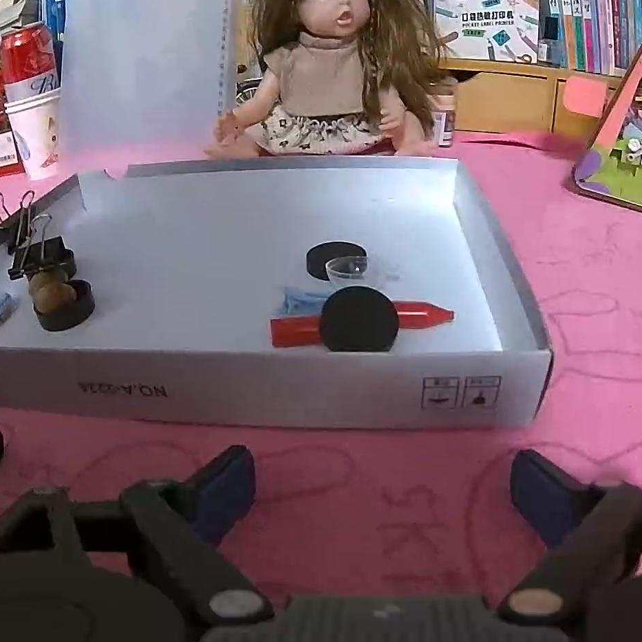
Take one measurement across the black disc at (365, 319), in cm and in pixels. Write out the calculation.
Actual size ≈ 3.3 cm
Edge pixels: (320, 319), (398, 319)
Size in the image = 398 − 320 = 78 px
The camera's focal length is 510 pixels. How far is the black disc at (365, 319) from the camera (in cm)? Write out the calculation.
Distance from the camera = focal length × actual size / size in the image = 510 × 3.3 / 78 = 21.6 cm
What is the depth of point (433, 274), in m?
0.276
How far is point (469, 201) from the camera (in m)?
0.316
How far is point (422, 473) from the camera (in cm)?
16.8
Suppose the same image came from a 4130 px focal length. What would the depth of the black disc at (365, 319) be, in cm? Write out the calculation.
Distance from the camera = focal length × actual size / size in the image = 4130 × 3.3 / 78 = 174.7 cm
